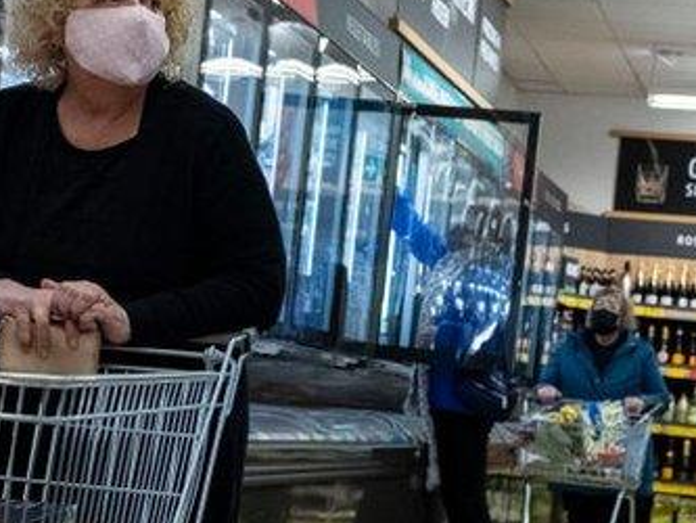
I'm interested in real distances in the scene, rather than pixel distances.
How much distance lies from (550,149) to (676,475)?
3.65 meters

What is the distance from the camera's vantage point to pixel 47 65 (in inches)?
123

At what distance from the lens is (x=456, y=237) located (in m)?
9.97

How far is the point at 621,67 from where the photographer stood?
1715 cm

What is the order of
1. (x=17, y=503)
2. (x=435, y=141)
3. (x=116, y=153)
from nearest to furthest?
1. (x=17, y=503)
2. (x=116, y=153)
3. (x=435, y=141)

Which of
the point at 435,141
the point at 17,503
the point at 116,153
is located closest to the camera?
the point at 17,503

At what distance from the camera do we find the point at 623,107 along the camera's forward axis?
742 inches

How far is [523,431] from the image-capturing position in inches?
375

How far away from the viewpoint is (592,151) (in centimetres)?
1888

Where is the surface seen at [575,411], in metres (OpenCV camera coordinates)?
(1.08, 0.71, 9.40)

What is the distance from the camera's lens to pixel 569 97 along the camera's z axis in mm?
18949

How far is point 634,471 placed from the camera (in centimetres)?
928

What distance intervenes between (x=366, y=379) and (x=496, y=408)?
82cm

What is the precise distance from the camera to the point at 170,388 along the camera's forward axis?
8.68ft

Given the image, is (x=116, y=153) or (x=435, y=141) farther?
(x=435, y=141)

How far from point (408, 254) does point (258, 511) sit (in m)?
3.65

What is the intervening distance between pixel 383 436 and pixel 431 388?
80 centimetres

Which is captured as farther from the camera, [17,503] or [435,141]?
[435,141]

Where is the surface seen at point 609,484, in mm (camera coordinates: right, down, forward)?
(1232, 1051, 9324)

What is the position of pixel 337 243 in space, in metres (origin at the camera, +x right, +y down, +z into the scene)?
(-0.05, -0.08, 8.60)

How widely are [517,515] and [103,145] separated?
8.47 metres

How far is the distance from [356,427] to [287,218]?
3.02 ft
